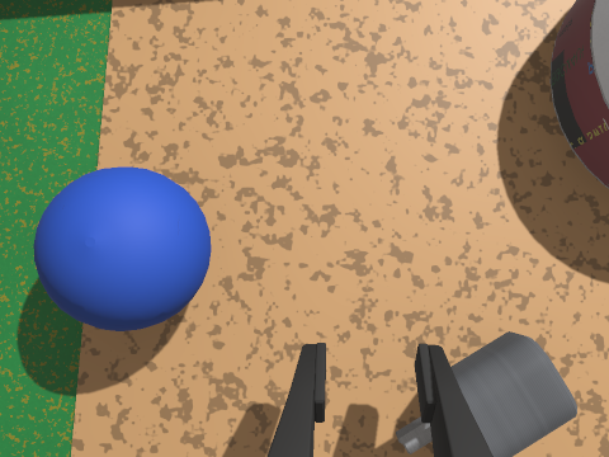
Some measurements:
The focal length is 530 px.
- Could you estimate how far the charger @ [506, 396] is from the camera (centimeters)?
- Roughly 12.8 cm.
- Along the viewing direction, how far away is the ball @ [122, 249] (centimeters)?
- 12.2 cm or so.
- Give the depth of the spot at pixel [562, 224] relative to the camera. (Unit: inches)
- Approximately 6.2 in.
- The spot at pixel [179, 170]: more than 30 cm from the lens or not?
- no
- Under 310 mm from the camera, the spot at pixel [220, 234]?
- yes
